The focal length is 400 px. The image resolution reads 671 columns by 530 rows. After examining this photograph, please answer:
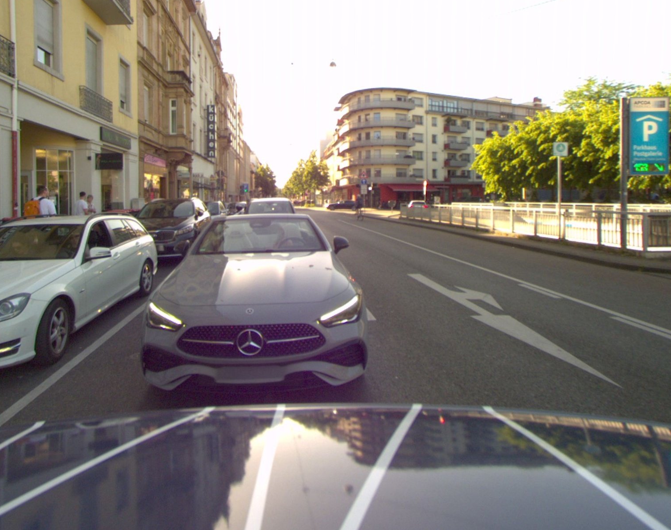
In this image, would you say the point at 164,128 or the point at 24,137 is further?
the point at 164,128

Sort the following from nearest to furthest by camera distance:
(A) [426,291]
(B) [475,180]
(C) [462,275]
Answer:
(A) [426,291] < (C) [462,275] < (B) [475,180]

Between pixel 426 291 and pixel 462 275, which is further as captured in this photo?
pixel 462 275

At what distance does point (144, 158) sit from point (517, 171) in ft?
88.3

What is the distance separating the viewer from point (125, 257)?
18.6 ft

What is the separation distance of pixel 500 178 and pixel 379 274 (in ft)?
93.3

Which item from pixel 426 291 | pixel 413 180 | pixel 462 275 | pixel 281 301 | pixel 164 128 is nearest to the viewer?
pixel 281 301

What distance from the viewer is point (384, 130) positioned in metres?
60.2

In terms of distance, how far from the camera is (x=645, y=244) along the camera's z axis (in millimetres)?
10624

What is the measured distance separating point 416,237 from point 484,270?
7484mm

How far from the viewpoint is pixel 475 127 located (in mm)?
69636

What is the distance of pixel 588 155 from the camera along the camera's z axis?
88.4 feet

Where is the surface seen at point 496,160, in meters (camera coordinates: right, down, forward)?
(12.80, -8.55, 33.86)

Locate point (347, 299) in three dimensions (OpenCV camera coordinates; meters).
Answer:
(0.07, 0.27, 3.48)

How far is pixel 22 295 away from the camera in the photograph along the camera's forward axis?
11.8 feet

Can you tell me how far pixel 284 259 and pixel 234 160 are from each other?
5601cm

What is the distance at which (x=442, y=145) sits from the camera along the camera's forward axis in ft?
218

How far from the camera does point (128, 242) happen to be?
241 inches

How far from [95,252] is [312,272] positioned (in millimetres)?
4168

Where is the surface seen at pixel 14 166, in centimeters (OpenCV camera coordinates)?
(-811, -242, 889)

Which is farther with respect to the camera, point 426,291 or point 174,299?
point 426,291

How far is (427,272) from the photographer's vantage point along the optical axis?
369 inches

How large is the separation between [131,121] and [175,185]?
309 inches
